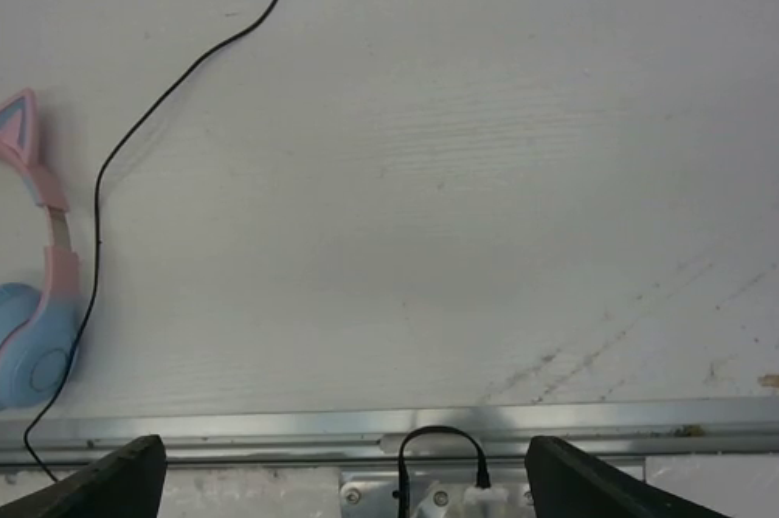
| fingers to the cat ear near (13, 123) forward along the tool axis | 312mm. |
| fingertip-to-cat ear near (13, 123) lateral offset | 227mm left. |
